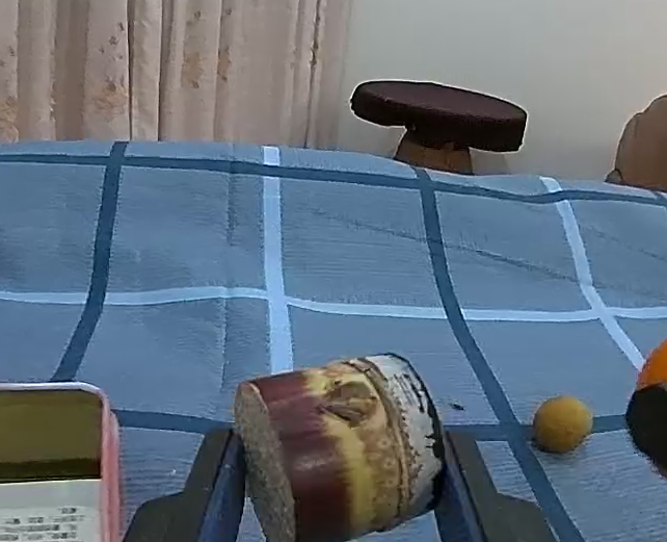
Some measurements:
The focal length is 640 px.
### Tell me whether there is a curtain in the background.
Yes, a curtain hangs in the background.

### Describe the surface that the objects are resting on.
The surface is covered with a blue cloth patterned with dark and light blue crossing stripes.

### Tell me the distance from the camera to the small brown-yellow fruit at pixel 562,423.
26.6 cm

### When you look at this picture and think about how far things are from the camera, which would you say is nearer, the spot at 342,105 or the dark stool at pixel 438,114?
The dark stool at pixel 438,114

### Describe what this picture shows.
A gripper holds a thick, dark red and yellow cylindrical piece over a blue checked cloth, with a small round yellowish-brown object, a pink-edged item and a partly visible orange and black object nearby, and a dark stool and a pale curtain behind.

